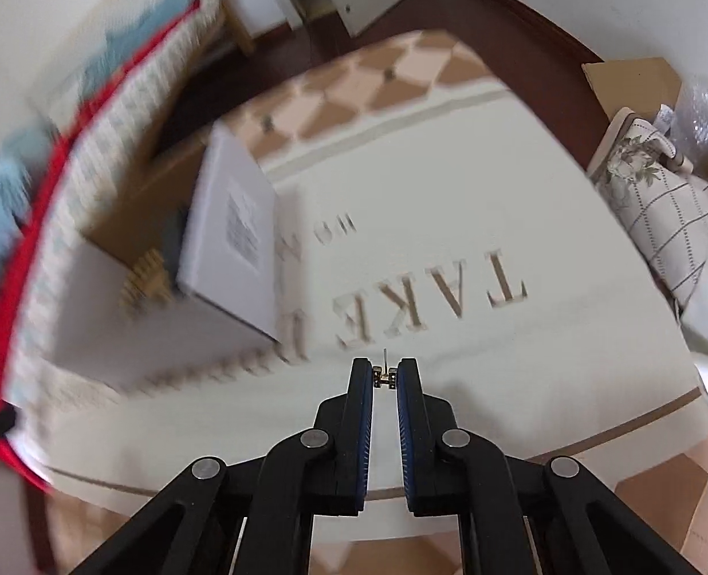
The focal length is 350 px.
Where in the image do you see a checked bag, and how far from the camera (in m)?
[667, 211], 0.330 m

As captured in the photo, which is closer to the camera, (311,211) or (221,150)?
(221,150)

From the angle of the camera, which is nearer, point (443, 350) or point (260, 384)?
point (443, 350)

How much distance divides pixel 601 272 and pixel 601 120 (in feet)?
2.79

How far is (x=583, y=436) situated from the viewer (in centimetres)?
11.3

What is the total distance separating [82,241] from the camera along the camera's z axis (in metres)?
0.24

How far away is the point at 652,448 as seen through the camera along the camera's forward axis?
96mm

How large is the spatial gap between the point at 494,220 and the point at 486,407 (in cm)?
9.4

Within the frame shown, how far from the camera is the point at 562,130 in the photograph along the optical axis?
700 mm

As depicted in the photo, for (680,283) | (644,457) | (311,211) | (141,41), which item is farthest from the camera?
(141,41)

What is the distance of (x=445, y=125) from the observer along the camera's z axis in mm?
213

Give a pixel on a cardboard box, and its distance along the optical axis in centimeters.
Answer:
(638, 79), 39.4 centimeters

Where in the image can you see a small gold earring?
(385,377)

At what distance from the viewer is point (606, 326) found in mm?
127

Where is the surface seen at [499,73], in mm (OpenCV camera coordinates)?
(427, -646, 855)

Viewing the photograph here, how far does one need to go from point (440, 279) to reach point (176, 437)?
0.19 metres

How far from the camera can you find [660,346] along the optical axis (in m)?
0.11

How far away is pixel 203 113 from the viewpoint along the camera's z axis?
1492mm

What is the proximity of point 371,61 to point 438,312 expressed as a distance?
0.852 feet

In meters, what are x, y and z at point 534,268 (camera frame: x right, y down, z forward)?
(0.085, -0.009, 0.153)
